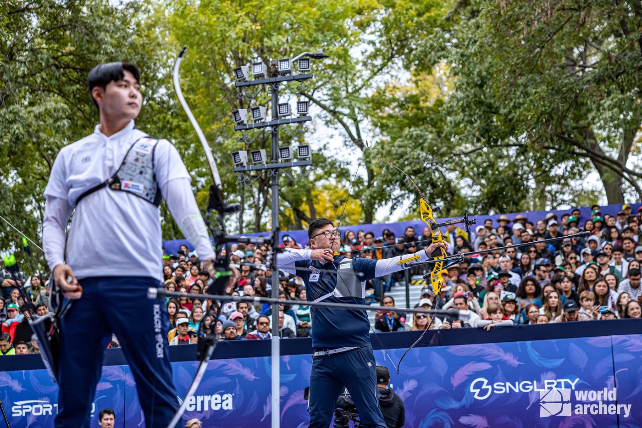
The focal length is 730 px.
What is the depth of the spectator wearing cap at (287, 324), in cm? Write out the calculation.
Edges: (281, 311), (284, 337)
Real span: about 35.5 cm
Apparent span = sqrt((284 - 281)^2 + (337 - 311)^2) = 26 px
Distance = focal length * real span / apparent span = 730 * 35.5 / 26 = 996.7 cm
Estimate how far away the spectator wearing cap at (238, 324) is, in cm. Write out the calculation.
Edges: (231, 313), (244, 336)
Real span: about 35.8 cm
Apparent span = sqrt((244 - 231)^2 + (336 - 313)^2) = 26 px
Distance = focal length * real span / apparent span = 730 * 35.8 / 26 = 1005.2 cm
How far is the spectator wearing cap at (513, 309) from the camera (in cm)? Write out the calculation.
Edges: (505, 295), (517, 324)
Real span: about 39.8 cm
Apparent span = sqrt((517 - 505)^2 + (324 - 295)^2) = 31 px
Distance = focal length * real span / apparent span = 730 * 39.8 / 31 = 937.2 cm
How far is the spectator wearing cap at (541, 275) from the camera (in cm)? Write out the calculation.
Edges: (535, 265), (543, 287)
Real span: about 34.8 cm
Apparent span = sqrt((543 - 535)^2 + (287 - 265)^2) = 23 px
Distance = focal length * real span / apparent span = 730 * 34.8 / 23 = 1104.5 cm
